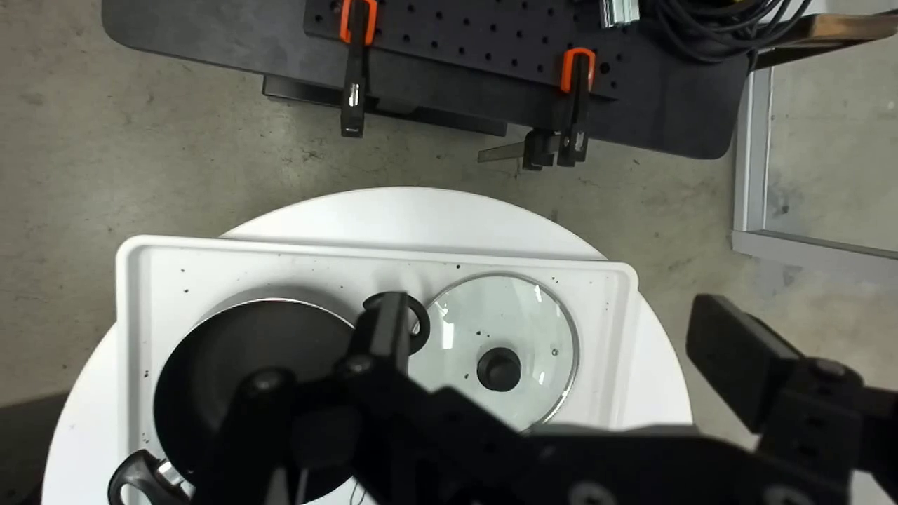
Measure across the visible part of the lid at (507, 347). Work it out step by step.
Actual span ≈ 23.3 cm
Endpoints: (427, 311), (573, 377)
Span in the image = √((573 - 427)² + (377 - 311)²) = 160 px
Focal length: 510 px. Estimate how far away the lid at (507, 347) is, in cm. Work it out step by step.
Distance from the camera = focal length × actual span / span in the image = 510 × 23.3 / 160 = 74.3 cm
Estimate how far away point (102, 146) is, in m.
1.33
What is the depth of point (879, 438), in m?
0.11
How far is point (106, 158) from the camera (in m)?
1.33
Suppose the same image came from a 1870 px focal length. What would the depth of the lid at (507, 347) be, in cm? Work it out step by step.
Distance from the camera = focal length × actual span / span in the image = 1870 × 23.3 / 160 = 272.3 cm
